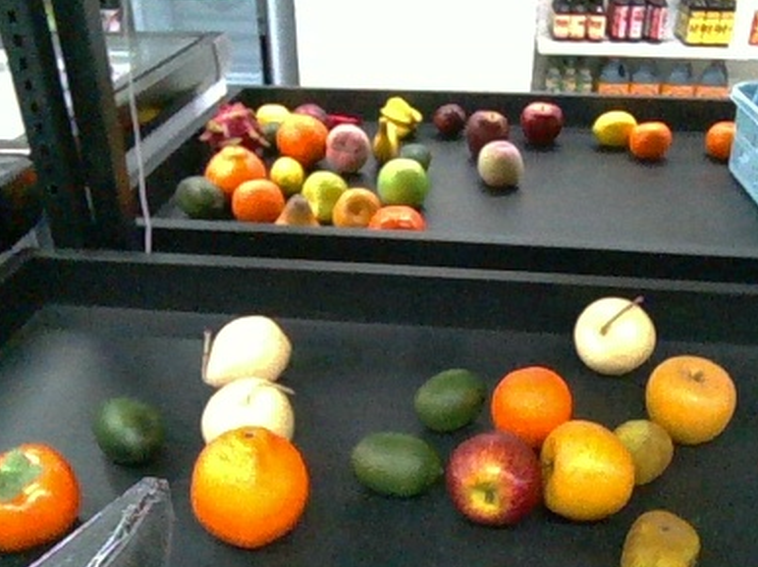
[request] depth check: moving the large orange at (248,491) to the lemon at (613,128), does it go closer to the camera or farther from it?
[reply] farther
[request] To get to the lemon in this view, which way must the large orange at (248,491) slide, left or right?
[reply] right
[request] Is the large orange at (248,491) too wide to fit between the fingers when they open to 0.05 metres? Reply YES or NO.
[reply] YES
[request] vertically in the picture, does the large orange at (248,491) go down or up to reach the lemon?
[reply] up
